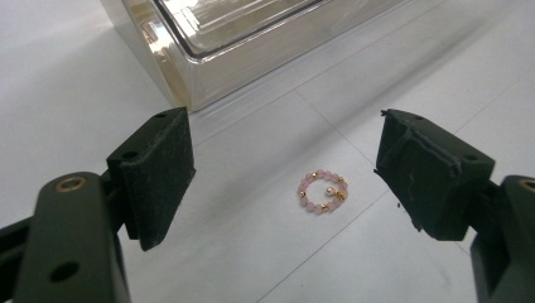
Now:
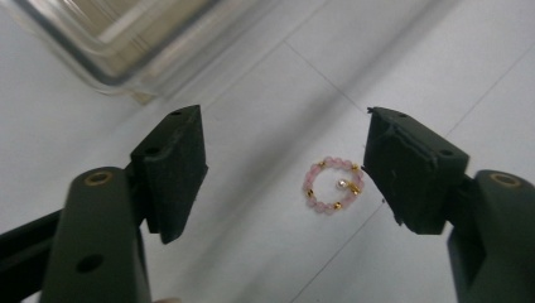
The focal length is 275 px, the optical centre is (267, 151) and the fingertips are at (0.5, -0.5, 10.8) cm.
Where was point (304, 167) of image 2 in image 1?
[301, 175]
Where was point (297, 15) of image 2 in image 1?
[306, 75]
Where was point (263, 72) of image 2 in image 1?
[275, 107]
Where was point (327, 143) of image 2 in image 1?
[320, 160]
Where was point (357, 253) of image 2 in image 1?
[340, 248]
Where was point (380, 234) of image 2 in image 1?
[362, 234]
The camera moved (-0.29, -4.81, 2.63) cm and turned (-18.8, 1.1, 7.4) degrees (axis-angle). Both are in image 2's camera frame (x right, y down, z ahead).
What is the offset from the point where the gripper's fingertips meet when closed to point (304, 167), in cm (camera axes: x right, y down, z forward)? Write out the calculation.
Same point in image 1: (301, 175)
Lens distortion: small
Corrected for the turn = (301, 175) rotated by (18.8, -1.1, -7.4) degrees = (293, 79)
Shift in y = 79 − 167 = -88 px
Pixels from centre = 79 − 151 = -72 px
Depth = (focal length × move down − pixels from centre × move ahead) ÷ shift = (275 × (-4.81) − (-72) × 2.63) ÷ (-88) = (-1322.75 − (-189.36)) ÷ (-88) = -1133.39 ÷ (-88) = 12.9 cm
Right of the camera = (x − centre x) × depth ÷ focal length = (304 − 267) × 12.9 ÷ 275 = 1.7 cm
Down from the camera = (y − centre y) × depth ÷ focal length = (167 − 151) × 12.9 ÷ 275 = 0.8 cm
From the fingertips = (right, down, depth) − fingertips = (1.7, 0.8, 12.9) − (0.5, -0.5, 10.8) = (1.2, 1.3, 2.1) cm
Would closing now pinch that exact spot? no
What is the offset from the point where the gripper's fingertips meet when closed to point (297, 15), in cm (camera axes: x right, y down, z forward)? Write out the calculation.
Same point in image 1: (306, 75)
Lens distortion: small
Corrected for the turn = (306, 75) rotated by (18.8, -1.1, -7.4) degrees = (288, -41)
Shift in y = -41 − 15 = -56 px
Pixels from centre = -41 − 151 = -192 px
Depth = (focal length × move down − pixels from centre × move ahead) ÷ shift = (275 × (-4.81) − (-192) × 2.63) ÷ (-56) = (-1322.75 − (-504.96)) ÷ (-56) = -817.79 ÷ (-56) = 14.6 cm
Right of the camera = (x − centre x) × depth ÷ focal length = (297 − 267) × 14.6 ÷ 275 = 1.6 cm
Down from the camera = (y − centre y) × depth ÷ focal length = (15 − 151) × 14.6 ÷ 275 = -7.2 cm
From the fingertips = (right, down, depth) − fingertips = (1.6, -7.2, 14.6) − (0.5, -0.5, 10.8) = (1.1, -6.7, 3.8) cm
Would closing now pinch that exact spot? no
